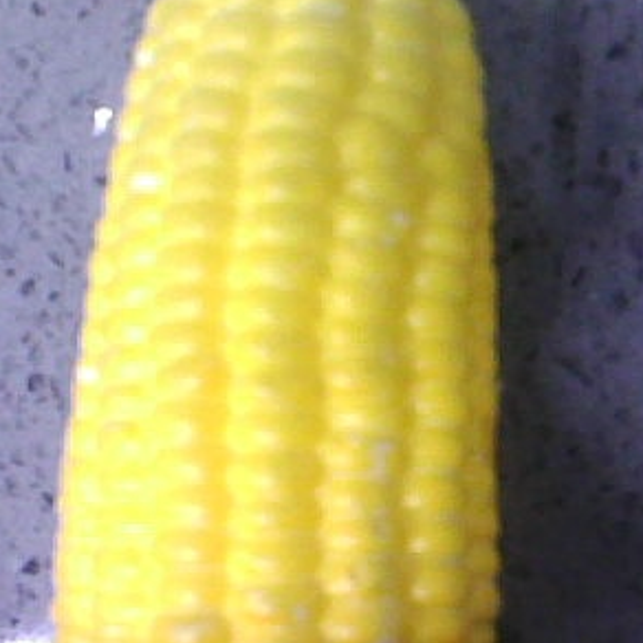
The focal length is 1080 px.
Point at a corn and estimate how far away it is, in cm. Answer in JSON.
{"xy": [278, 538], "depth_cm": 9.1}
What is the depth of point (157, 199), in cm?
10.0
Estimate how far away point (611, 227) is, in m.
0.13
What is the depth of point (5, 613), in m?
0.15
